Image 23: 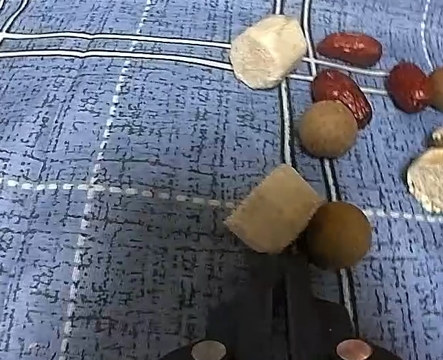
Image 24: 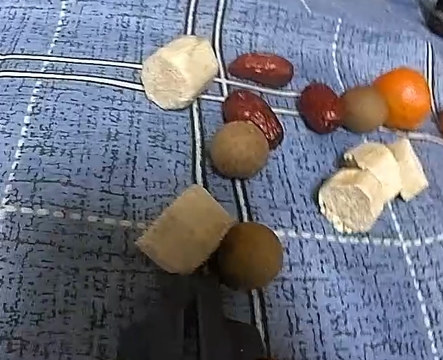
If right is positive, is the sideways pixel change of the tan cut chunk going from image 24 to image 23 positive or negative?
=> positive
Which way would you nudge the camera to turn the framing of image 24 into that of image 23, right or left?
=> left
